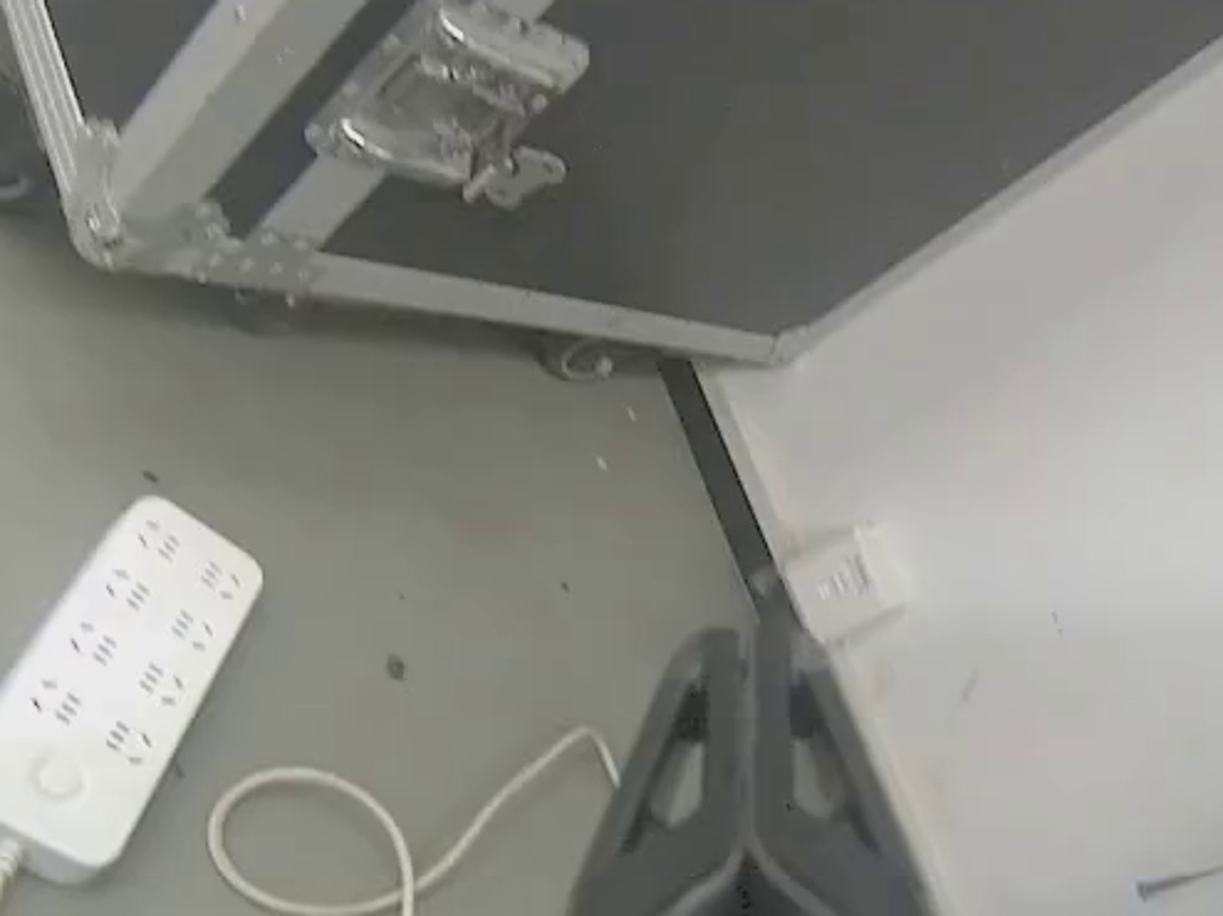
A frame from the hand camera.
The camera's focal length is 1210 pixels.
Prompt: How broad is the wall socket at (48, 783) (centimeters)? Roughly is fine. Tell me briefly.
Response: 10 centimetres, roughly.

